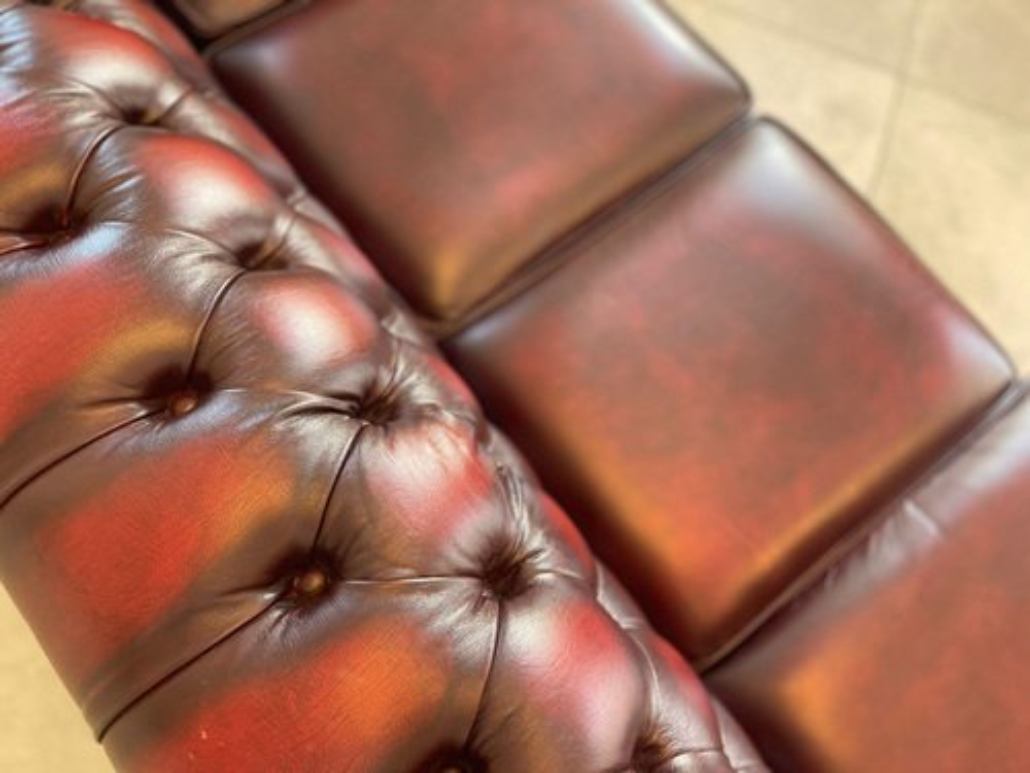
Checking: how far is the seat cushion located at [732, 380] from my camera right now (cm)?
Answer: 183.4
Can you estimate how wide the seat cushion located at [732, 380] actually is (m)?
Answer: 0.500
